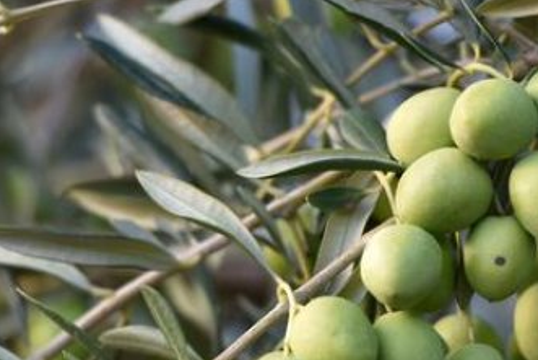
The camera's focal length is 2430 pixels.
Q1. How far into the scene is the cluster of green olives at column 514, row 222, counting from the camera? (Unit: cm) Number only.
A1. 53.6

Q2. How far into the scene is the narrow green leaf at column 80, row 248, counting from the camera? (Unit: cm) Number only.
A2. 60.2

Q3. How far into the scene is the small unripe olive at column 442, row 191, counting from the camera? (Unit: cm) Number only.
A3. 52.6

